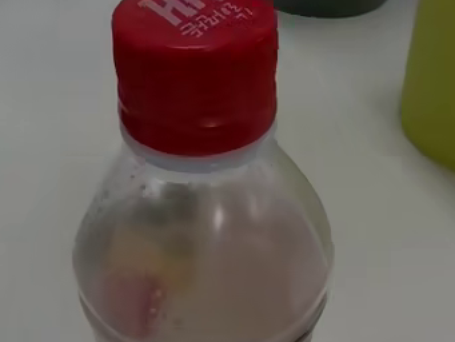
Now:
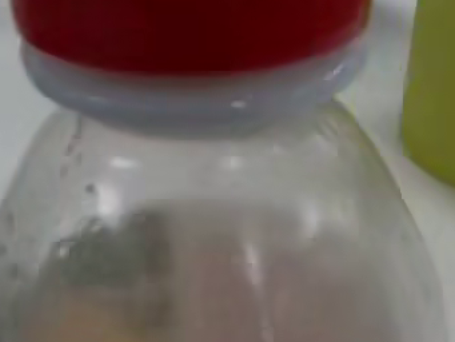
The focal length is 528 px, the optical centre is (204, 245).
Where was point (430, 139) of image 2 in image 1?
[419, 118]
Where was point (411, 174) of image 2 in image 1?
[401, 148]
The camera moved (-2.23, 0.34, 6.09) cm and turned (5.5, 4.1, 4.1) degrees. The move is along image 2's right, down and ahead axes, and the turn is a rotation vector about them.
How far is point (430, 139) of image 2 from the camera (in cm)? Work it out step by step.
In image 1: (419, 118)
Lens distortion: small
Corrected for the turn = (419, 118) rotated by (-5.5, -4.1, -4.1) degrees = (365, 160)
Parallax in x = 365 − 430 = -65 px
Pixels from centre = 365 − 204 = 161 px
Depth = (focal length × move right − pixels from centre × move ahead) ÷ parallax = (528 × (-2.23) − 161 × 6.09) ÷ (-65) = (-1177.44 − 980.49) ÷ (-65) = -2157.93 ÷ (-65) = 33.2 cm
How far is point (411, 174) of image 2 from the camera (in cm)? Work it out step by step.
In image 1: (401, 148)
Lens distortion: small
Corrected for the turn = (401, 148) rotated by (-5.5, -4.1, -4.1) degrees = (351, 189)
Parallax in x = 351 − 411 = -60 px
Pixels from centre = 351 − 204 = 147 px
Depth = (focal length × move right − pixels from centre × move ahead) ÷ parallax = (528 × (-2.23) − 147 × 6.09) ÷ (-60) = (-1177.44 − 895.23) ÷ (-60) = -2072.67 ÷ (-60) = 34.5 cm
